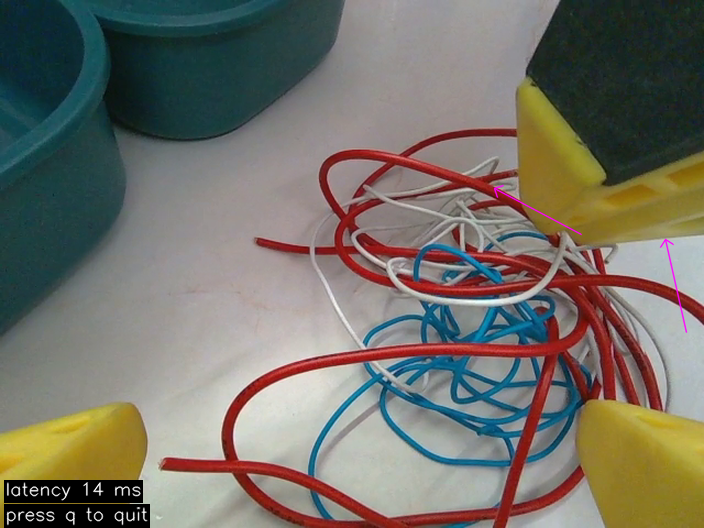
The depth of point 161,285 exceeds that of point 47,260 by 2.8 cm.
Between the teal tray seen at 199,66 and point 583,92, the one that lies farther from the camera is the teal tray seen at 199,66.
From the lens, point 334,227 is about 19.0 cm away.
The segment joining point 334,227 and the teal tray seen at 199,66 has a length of 8.1 cm.
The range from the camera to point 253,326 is 15.9 cm.
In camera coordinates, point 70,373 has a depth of 14.0 cm.
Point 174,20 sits 14.1 cm from the camera.
